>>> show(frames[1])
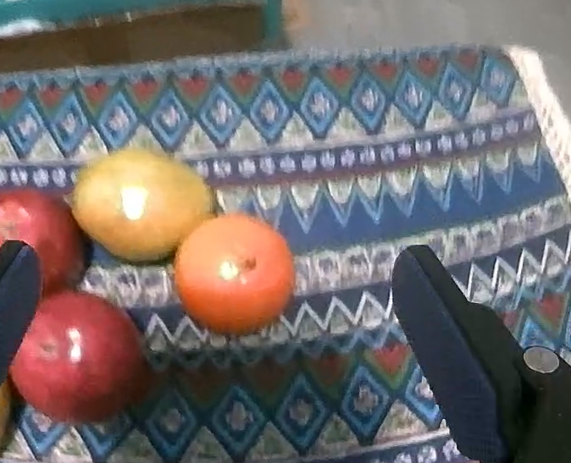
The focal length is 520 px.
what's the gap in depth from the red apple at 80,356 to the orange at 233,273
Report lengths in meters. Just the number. 0.036
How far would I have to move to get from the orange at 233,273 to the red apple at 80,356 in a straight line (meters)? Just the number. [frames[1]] 0.088
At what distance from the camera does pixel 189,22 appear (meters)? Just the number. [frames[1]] 0.532
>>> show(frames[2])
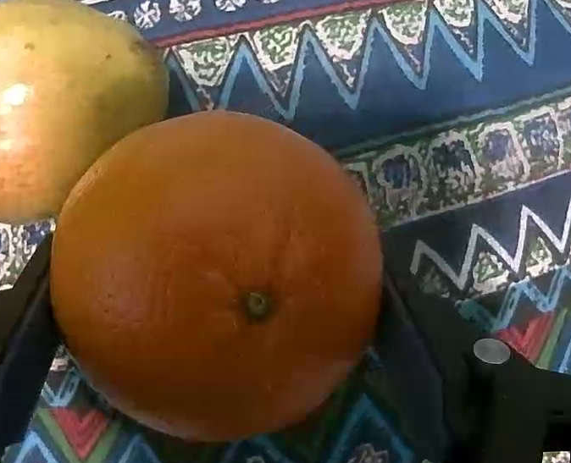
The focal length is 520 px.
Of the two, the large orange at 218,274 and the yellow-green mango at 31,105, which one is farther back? yellow-green mango
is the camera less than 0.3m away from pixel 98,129 yep
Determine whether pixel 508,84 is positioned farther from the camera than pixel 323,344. yep
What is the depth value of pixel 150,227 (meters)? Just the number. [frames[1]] 0.279
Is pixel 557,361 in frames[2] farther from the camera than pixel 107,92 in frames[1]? nope
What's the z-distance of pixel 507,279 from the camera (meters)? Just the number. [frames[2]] 0.159
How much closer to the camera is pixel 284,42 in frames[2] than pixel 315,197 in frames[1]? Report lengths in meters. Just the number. 0.177
